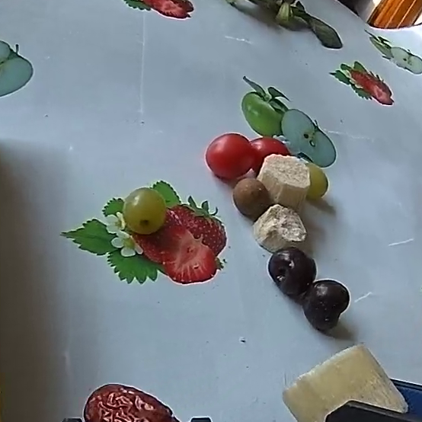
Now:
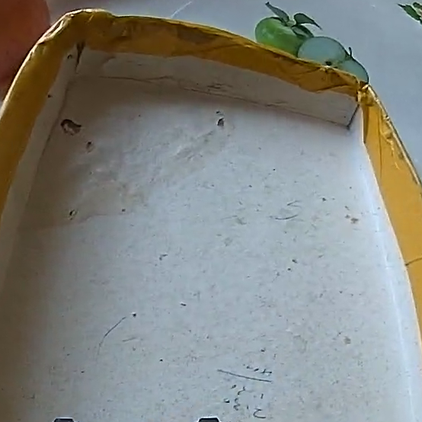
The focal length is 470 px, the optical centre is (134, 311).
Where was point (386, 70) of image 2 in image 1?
[59, 58]
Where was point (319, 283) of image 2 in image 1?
out of view
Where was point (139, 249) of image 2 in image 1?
out of view
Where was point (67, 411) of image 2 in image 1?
out of view
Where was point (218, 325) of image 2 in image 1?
out of view
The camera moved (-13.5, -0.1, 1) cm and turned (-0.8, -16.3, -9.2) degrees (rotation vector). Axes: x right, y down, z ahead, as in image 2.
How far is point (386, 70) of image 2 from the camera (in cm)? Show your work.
Same point in image 1: (59, 58)
Lens distortion: too large to triangulate
Depth ≈ 29.4 cm
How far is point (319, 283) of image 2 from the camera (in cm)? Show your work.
Same point in image 1: out of view, so can't triangulate
Depth ≈ 20.5 cm
